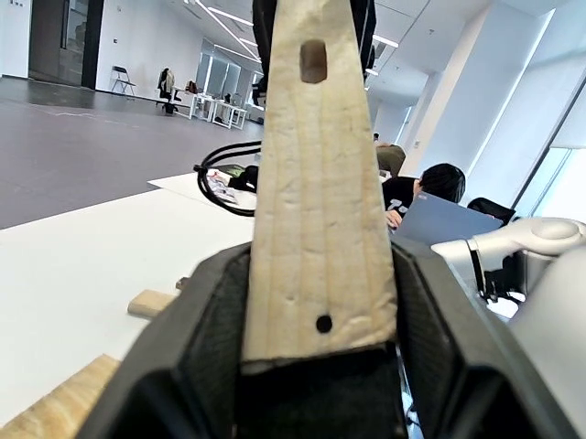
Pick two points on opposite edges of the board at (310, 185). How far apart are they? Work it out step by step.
True size ~ 3.8 cm
Edges: (258, 183), (380, 188)
Size in the image = sqrt((380 - 258)**2 + (188 - 183)**2) = 122 px
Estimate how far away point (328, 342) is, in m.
0.068
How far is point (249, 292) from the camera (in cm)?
7.4
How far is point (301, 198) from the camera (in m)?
0.084
